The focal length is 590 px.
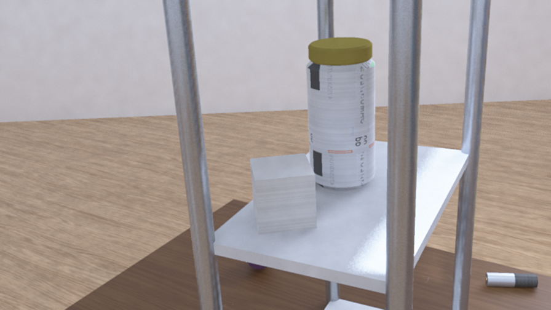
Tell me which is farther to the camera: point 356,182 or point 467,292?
point 467,292

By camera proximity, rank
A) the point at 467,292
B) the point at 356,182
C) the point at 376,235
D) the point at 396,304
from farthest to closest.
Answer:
the point at 467,292 > the point at 356,182 > the point at 376,235 > the point at 396,304

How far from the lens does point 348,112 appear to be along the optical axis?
0.53m

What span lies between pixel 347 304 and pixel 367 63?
376mm

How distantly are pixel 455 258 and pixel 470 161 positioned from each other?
12.5 cm

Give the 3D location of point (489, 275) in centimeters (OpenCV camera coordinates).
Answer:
(29.4, 16.5, 81.1)

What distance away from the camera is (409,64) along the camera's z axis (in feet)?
1.15

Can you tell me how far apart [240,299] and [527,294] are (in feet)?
1.28

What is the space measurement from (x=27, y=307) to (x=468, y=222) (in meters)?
1.79

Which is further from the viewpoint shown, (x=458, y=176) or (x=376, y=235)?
(x=458, y=176)

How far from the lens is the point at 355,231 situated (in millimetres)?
490

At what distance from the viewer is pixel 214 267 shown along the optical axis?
1.612 feet

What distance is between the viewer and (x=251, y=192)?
278.8 centimetres

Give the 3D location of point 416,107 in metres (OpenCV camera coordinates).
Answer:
(0.086, -0.029, 0.361)

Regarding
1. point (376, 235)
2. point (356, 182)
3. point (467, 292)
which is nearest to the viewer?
point (376, 235)

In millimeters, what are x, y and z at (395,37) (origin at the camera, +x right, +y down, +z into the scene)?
(70, -69, 347)

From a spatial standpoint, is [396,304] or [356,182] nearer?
[396,304]

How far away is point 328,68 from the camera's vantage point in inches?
20.53

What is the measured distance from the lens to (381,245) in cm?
46.7

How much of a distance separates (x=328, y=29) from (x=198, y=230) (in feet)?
0.97

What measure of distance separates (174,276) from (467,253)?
17.01 inches

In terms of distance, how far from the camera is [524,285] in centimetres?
80.3

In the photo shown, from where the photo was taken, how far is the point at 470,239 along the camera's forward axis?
66.8 cm
